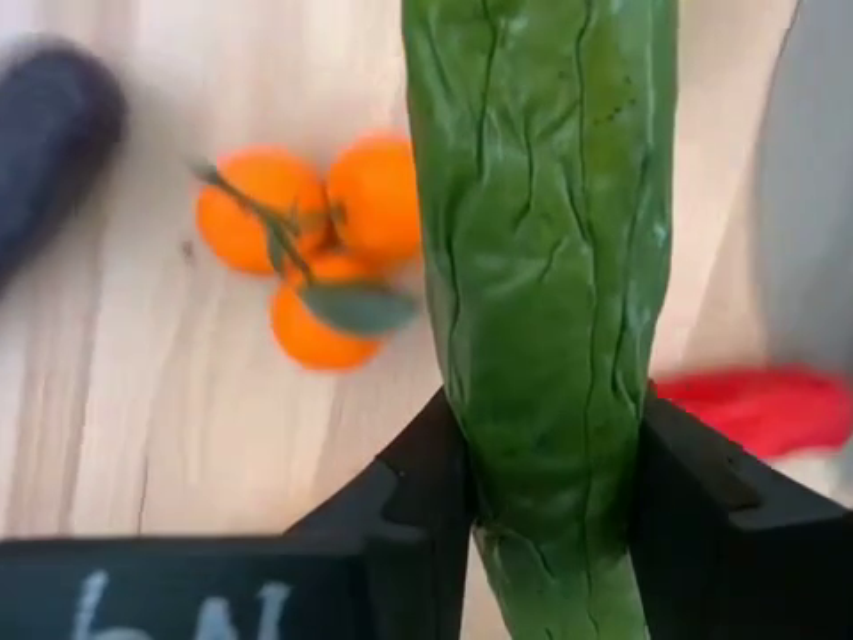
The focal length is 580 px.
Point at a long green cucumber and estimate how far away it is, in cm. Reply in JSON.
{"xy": [548, 267], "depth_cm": 6.8}
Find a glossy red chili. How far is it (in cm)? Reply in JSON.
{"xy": [757, 406], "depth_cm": 23.0}
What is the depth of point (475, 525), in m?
0.091
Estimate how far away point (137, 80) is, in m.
0.206
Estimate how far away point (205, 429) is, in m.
0.231
